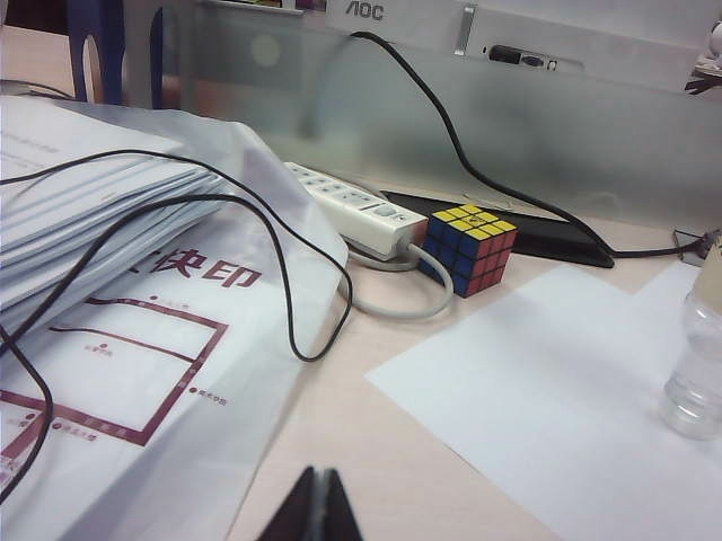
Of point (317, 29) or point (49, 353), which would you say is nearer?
point (49, 353)

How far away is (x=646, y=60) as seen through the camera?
69.6 centimetres

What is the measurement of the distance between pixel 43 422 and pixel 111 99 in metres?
0.362

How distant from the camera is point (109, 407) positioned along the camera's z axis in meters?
0.258

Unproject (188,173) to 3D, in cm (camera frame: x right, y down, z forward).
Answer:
(-13.6, -7.4, 38.5)

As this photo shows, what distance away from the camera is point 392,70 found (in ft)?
1.990

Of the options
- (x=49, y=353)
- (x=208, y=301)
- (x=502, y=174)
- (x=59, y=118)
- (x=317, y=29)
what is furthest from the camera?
(x=502, y=174)

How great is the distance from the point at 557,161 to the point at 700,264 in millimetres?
201

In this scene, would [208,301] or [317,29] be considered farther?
[317,29]

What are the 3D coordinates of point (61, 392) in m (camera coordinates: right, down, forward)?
(-0.156, 0.061, 0.259)

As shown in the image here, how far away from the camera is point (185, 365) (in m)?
0.291

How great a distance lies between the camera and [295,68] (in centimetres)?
61.4

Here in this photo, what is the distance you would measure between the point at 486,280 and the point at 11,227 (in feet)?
1.164

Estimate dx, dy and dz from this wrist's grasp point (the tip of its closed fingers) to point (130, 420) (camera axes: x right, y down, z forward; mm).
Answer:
(-110, 36, 160)

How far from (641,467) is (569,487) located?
56mm

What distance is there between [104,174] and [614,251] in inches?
19.90

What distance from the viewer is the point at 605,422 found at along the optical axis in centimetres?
34.1

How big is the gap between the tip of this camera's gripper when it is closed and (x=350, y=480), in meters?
0.193

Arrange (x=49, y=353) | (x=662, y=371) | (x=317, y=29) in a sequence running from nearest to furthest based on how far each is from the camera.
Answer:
1. (x=49, y=353)
2. (x=662, y=371)
3. (x=317, y=29)

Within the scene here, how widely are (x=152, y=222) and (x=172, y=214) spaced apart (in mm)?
19

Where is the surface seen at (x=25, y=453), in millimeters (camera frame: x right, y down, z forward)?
(-153, 81, 228)

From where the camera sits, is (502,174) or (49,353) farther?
(502,174)

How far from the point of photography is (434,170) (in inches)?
26.37

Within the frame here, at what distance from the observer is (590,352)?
40.9cm

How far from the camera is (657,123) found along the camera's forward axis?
61.2cm

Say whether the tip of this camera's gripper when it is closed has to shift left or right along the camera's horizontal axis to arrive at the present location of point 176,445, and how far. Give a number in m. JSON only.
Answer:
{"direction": "left", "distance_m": 0.086}

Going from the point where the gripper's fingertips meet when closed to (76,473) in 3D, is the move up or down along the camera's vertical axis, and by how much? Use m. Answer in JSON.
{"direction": "down", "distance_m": 0.051}
